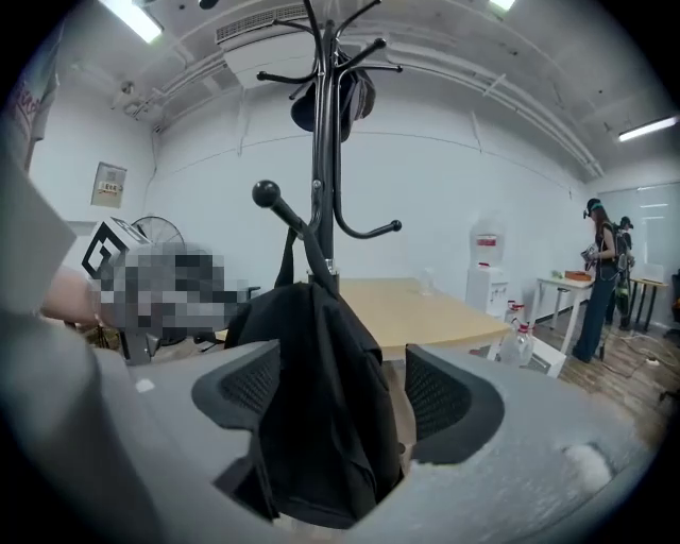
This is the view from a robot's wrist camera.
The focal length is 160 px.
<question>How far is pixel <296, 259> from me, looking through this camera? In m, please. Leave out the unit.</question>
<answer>1.37</answer>
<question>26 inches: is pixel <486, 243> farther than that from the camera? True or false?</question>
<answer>True</answer>
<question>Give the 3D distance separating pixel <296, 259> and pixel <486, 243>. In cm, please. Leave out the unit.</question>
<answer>169</answer>
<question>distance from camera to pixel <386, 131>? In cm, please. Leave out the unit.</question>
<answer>122</answer>
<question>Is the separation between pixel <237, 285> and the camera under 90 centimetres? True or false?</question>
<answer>False</answer>
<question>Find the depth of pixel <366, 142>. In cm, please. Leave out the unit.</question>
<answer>125</answer>
